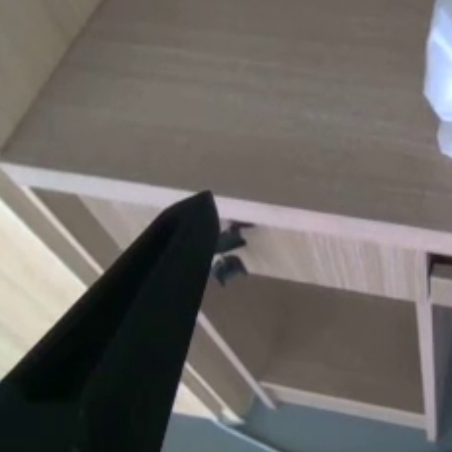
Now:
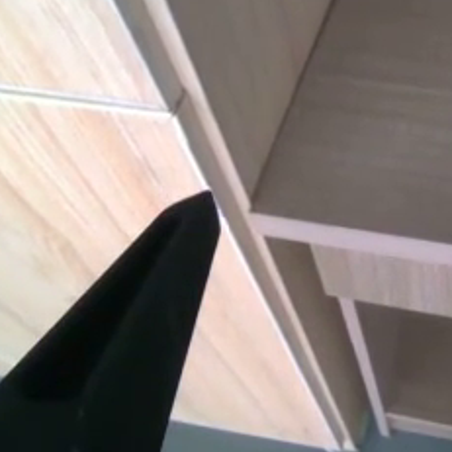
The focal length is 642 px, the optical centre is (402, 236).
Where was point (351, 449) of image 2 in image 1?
[235, 419]
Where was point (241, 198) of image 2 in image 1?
out of view
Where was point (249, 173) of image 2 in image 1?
out of view
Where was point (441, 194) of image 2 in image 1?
[171, 144]
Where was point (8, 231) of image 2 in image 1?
out of view
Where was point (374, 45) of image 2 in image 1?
[149, 14]
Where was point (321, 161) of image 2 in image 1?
[73, 116]
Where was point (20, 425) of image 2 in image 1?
on the gripper
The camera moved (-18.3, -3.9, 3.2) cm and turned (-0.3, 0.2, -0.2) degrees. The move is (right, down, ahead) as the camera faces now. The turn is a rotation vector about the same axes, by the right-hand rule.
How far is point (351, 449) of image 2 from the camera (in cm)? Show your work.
Same point in image 1: (235, 419)
Lens distortion: small
With the camera's turn undone = (235, 419) rotated by (0.3, -0.2, 0.2) degrees = (232, 415)
Shift in x = 232 - 351 = -119 px
Pixels from centre = 232 - 402 = -170 px
Depth = (focal length * move right - pixels from centre * move ahead) / shift = (642 * (-18.3) - (-170) * 3.2) / (-119) = (-11748.6 - (-544)) / (-119) = -11204.6 / (-119) = 94.2 cm
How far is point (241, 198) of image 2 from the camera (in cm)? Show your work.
Same point in image 1: out of view, so can't triangulate
Depth by eye: about 39.6 cm
